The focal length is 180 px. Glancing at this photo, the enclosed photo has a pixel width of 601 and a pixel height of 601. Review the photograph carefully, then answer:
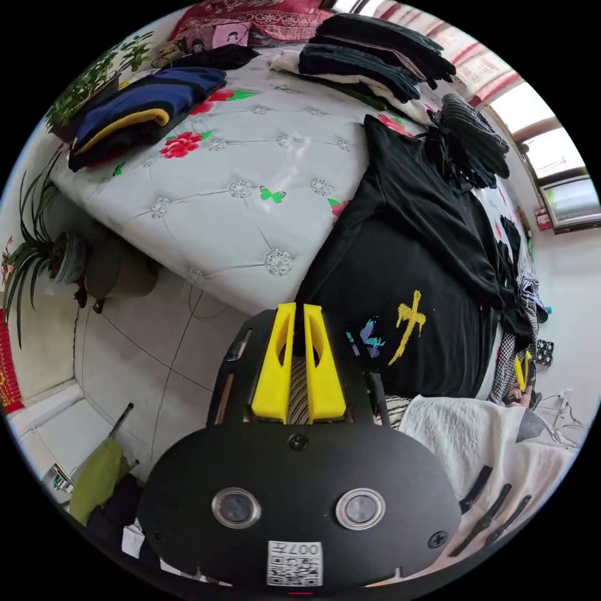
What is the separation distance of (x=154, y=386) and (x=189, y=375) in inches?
14.03

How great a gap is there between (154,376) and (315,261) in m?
1.499

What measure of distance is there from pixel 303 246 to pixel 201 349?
45.76 inches

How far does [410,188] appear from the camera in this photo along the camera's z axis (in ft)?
0.974

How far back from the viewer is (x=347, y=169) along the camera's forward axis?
0.295 m

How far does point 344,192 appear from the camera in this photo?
29.1 cm

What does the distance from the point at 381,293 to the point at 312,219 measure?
0.551 feet

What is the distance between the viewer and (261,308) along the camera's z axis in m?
0.267

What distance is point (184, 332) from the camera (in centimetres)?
107.4

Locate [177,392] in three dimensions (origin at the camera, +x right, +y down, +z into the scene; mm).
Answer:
(-948, 654, 1033)

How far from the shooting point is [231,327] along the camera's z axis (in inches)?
45.11

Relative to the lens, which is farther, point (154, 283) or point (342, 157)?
point (154, 283)

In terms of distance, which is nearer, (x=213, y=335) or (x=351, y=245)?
(x=351, y=245)

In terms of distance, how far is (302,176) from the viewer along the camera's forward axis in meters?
0.273

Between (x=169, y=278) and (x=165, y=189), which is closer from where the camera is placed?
(x=165, y=189)

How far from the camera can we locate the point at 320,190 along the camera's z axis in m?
0.280

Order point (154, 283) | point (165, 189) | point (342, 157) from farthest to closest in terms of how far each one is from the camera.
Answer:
point (154, 283), point (342, 157), point (165, 189)

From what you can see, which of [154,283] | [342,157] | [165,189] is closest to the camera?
[165,189]

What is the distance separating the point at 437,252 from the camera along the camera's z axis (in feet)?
0.999

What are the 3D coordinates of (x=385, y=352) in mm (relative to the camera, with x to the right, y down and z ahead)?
(147, 83, 288)

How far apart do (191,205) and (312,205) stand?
202 millimetres

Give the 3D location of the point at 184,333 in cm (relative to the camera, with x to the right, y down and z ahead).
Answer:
(-83.5, 19.7, 107.5)

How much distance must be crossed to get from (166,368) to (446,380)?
1564 mm
